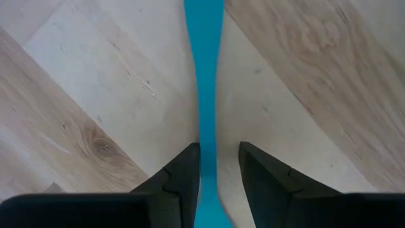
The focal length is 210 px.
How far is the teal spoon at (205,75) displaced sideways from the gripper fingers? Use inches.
It's 0.4 inches to the left.
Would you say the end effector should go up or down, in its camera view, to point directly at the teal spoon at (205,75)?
It's up.
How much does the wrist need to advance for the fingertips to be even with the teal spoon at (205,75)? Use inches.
I'd say 0.2 inches.
